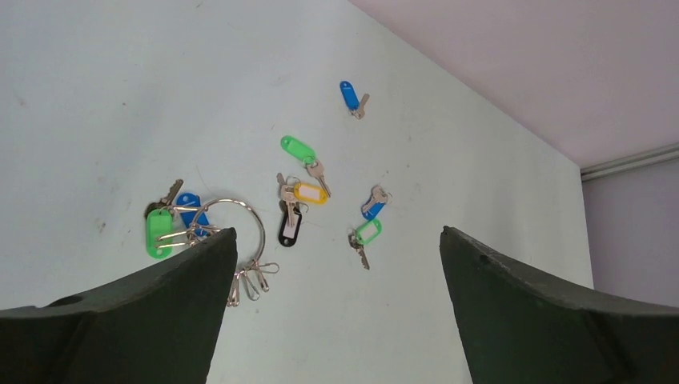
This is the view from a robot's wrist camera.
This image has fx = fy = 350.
### Would you agree or disagree with calling it a mistake to say the green-tagged key near (298, 148) is left of the gripper from the camera's view?
A. disagree B. agree
A

### If the blue-capped key near (188, 199) gets towed away from the middle of the image, which side goes last, right or left?
A. right B. left
A

### If you flipped this picture across its vertical axis, on which side of the blue-capped key near (188, 199) would the green-tagged key near (298, 148) be: left or right?
A. left B. right
A

### Which of the yellow-tagged key near (309, 194) or the green-capped key near (158, 233) would a right-to-left scan of the image pass over first?
A. the green-capped key B. the yellow-tagged key
B

